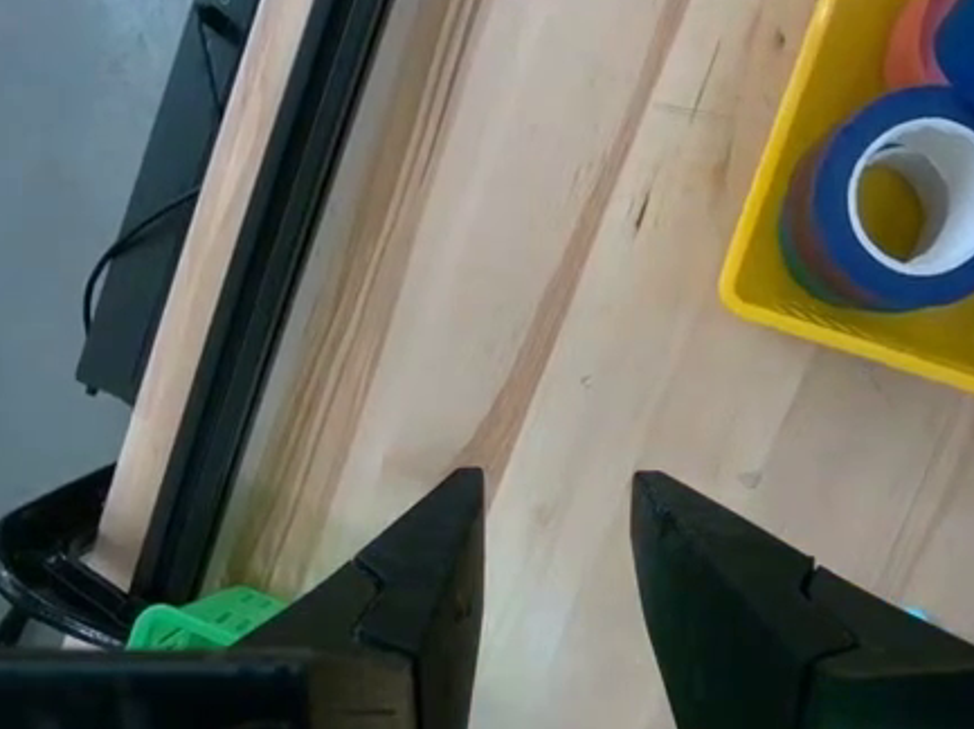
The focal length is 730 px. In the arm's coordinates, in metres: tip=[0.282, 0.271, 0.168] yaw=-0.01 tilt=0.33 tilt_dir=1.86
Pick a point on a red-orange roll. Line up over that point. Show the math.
Red-orange roll: pixel (916, 37)
Where the gripper would land: (569, 429)
Offset right in the picture: about 0.104 m
Offset up in the picture: about 0.122 m
Picture right, in the arm's axes = (cos(yaw), sin(yaw)) = (cos(-0.01), sin(-0.01)) = (1.000, -0.010)
Picture up, in the arm's axes = (-sin(yaw), cos(yaw)) = (0.010, 1.000)
Move = offset right * picture right + offset up * picture up = 0.104 * (1.000, -0.010) + 0.122 * (0.010, 1.000) = (0.105, 0.121) m
Target = tip + move = (0.282, 0.271) + (0.105, 0.121) = (0.387, 0.392) m
Distance to move = sqrt(0.105^2 + 0.121^2) = 0.160 m
Lined up already (within 0.02 m)? 0.160 >= 0.02, so no
